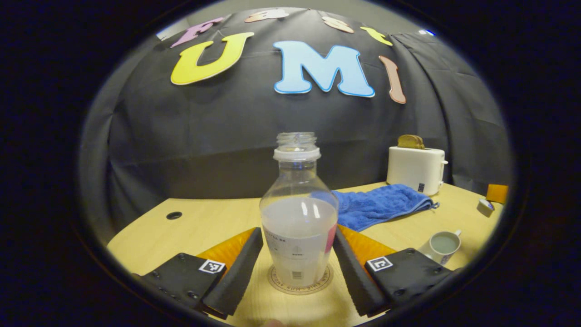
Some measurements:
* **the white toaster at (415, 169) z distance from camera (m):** 0.363
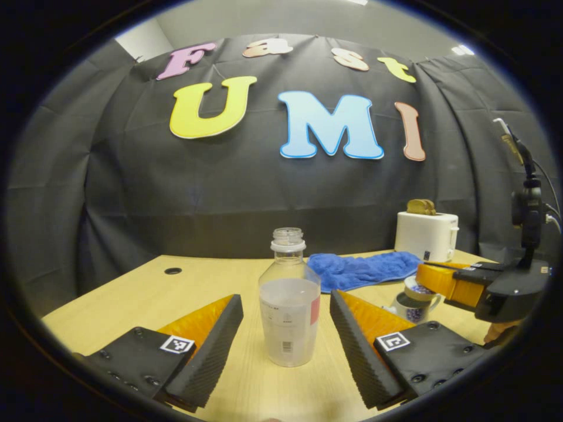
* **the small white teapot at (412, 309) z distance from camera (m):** 0.169
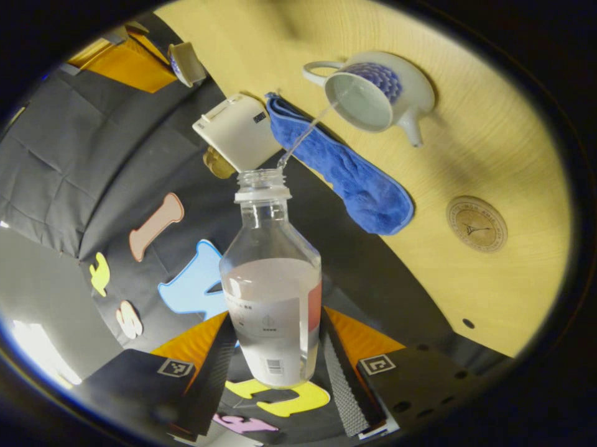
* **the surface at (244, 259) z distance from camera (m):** 0.101
